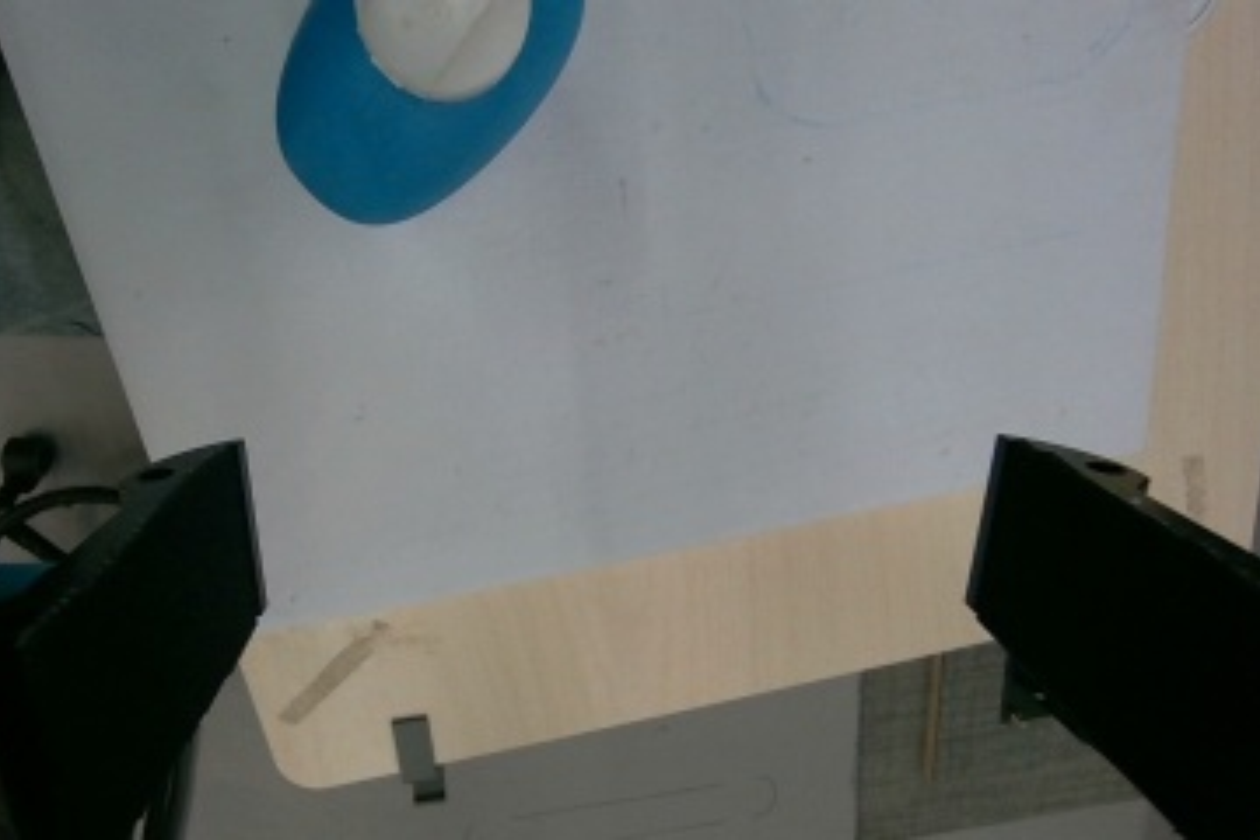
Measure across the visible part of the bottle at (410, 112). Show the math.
Actual span ≈ 5.7 cm
Opposite edges: (278, 112), (533, 112)
Span in pixels = 533 - 278 = 255 px
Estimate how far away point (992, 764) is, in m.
1.36
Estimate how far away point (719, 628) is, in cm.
41.9
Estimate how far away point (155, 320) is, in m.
0.34
